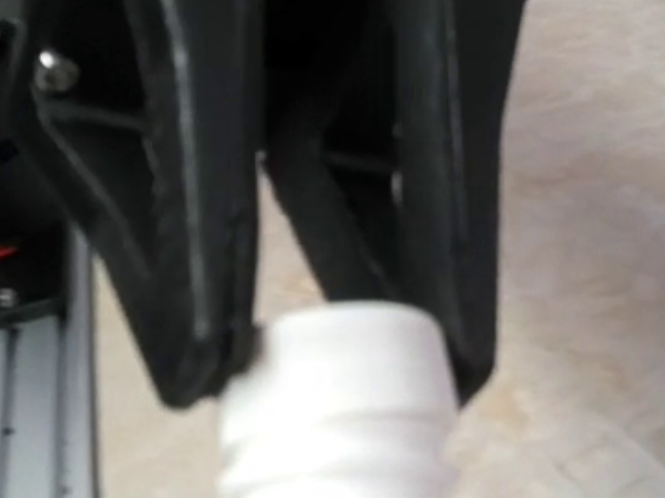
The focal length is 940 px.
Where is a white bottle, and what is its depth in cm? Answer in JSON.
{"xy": [337, 421], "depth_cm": 8.7}
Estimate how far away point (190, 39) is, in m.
0.10
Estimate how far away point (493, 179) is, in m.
0.11
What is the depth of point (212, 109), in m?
0.10
